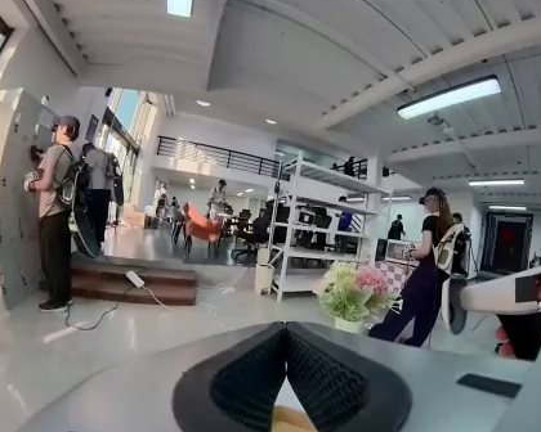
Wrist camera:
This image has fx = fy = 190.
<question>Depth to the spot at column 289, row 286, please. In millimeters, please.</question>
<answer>2436 mm</answer>
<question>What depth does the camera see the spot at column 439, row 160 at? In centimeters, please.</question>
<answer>315.1 cm</answer>
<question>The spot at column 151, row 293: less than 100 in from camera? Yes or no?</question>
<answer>yes</answer>
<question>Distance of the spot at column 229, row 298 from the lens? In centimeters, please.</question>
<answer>222.8 cm</answer>
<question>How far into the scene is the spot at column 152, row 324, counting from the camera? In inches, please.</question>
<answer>54.8 in</answer>
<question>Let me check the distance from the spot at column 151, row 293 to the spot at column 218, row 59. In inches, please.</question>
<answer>108.7 in</answer>
